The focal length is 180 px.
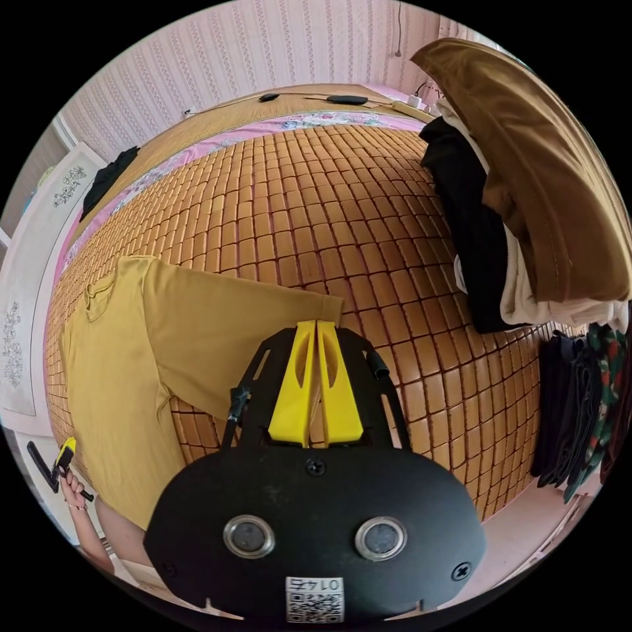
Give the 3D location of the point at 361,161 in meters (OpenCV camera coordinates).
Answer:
(0.081, -0.285, 0.249)

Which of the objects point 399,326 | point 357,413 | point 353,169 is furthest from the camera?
point 353,169

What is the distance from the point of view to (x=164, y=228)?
0.248m

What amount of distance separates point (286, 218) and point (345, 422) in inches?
9.54

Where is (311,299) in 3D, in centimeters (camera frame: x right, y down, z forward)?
(-0.5, -2.3, 18.9)

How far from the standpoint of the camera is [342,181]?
0.773 feet

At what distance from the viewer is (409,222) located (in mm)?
211

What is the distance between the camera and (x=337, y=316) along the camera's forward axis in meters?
0.185

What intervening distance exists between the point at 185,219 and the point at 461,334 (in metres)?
0.442

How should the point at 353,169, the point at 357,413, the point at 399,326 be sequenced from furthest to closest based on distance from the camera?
the point at 353,169
the point at 399,326
the point at 357,413

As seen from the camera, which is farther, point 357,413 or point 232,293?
point 232,293

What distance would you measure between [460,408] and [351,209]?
278 mm

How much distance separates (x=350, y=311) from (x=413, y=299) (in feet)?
0.238

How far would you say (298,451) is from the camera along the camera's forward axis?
4.7 centimetres

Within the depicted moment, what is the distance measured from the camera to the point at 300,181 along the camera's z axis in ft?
0.791

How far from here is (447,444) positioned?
0.147 metres

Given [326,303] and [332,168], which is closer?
[326,303]

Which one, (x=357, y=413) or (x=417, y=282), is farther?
(x=417, y=282)

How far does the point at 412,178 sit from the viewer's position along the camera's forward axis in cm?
23.5

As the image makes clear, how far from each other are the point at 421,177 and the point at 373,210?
0.151 m

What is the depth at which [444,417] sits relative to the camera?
15.4cm

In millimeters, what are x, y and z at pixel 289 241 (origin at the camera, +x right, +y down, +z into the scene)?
(-32, -99, 212)

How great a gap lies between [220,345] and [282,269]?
0.356 ft
